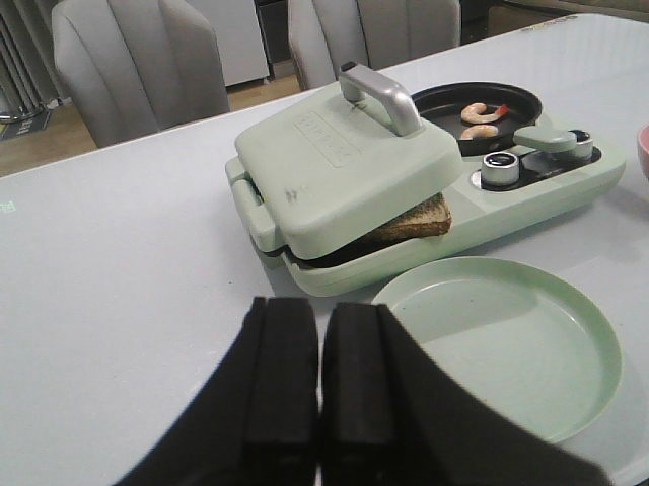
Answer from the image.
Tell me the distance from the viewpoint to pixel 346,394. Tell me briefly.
Its depth is about 85 mm.
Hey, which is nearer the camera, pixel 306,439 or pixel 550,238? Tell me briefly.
Pretty sure it's pixel 306,439.
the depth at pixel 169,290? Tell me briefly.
About 513 mm from the camera.
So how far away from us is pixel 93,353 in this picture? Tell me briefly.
About 453 mm.
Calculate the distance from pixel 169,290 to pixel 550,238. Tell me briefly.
approx 383 mm
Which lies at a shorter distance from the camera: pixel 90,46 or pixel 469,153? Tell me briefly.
Pixel 469,153.
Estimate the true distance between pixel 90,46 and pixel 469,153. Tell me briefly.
Around 1386 mm.
